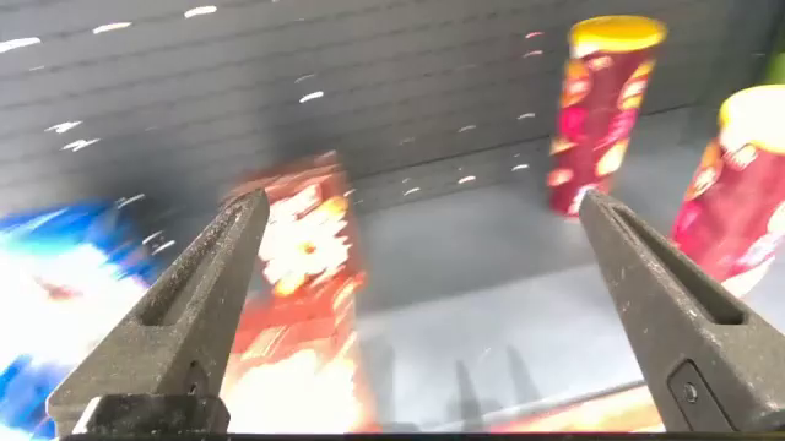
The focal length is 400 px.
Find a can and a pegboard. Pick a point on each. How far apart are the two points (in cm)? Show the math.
Can: pixel (615, 41), depth ~ 33.4 cm
Pegboard: pixel (169, 93), depth ~ 36.7 cm
Gap in the image plane ~ 39.3 cm
Depth gap = 36.7 - 33.4 = 3.3 cm
Total distance = sqrt(gap in the image plane**2 + depth gap**2) = sqrt(39.3**2 + 3.3**2) = 39.4 cm
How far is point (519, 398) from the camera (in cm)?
32.2
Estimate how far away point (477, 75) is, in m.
0.422
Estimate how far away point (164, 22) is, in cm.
33.4
